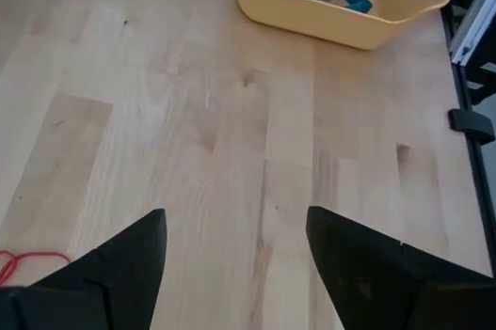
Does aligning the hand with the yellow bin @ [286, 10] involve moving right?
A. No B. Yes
B. Yes
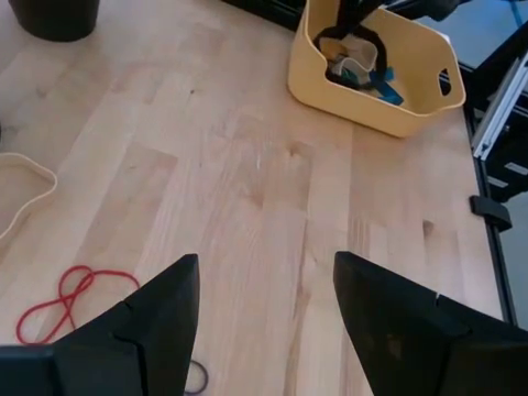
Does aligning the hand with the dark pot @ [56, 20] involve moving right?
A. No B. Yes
A. No
